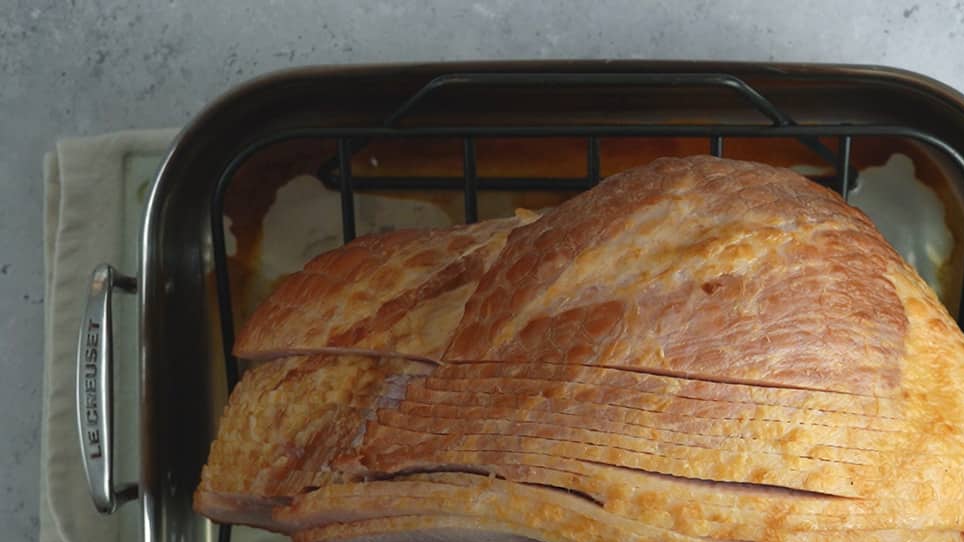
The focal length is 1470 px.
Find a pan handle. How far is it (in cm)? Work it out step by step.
Position in the image: (100, 389)
Endpoints: (100, 266), (100, 511)
Size in the image = 511 - 266 = 245 px
True size ~ 10.2 cm
Depth = focal length * true size / size in the image = 1470 * 10.2 / 245 = 61.2 cm
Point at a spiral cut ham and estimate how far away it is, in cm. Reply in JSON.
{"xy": [622, 409], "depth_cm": 54.2}
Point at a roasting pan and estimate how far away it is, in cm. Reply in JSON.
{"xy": [482, 170], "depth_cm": 68.6}
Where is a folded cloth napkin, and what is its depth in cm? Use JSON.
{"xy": [110, 223], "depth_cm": 69.0}
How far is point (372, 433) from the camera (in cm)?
57.0
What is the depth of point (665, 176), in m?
0.569
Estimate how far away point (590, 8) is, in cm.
70.2
